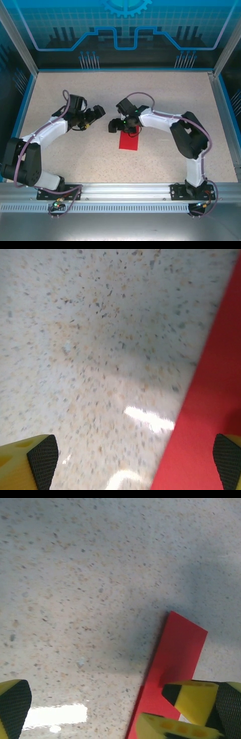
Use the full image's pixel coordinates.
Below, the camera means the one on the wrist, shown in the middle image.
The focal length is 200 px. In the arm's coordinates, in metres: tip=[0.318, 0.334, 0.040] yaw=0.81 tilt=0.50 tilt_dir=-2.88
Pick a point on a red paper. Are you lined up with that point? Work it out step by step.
Red paper: pixel (232, 364)
Spot straight below the gripper: (157, 417)
Offset right in the picture ≈ 0.039 m
Offset up in the picture ≈ 0.036 m
Picture right, in the arm's axes = (cos(yaw), sin(yaw)) = (cos(0.81), sin(0.81)) = (0.689, 0.724)
Picture up, in the arm's axes = (-sin(yaw), cos(yaw)) = (-0.724, 0.689)
Move = offset right * picture right + offset up * picture up = 0.039 * (0.689, 0.724) + 0.036 * (-0.724, 0.689) = (0.001, 0.053) m
Goal = tip + move = (0.318, 0.334) + (0.001, 0.053) = (0.319, 0.387) m
Length of the move = sqrt(0.001^2 + 0.053^2) = 0.053 m
Lined up (within 0.02 m)? 0.053 >= 0.02, so no
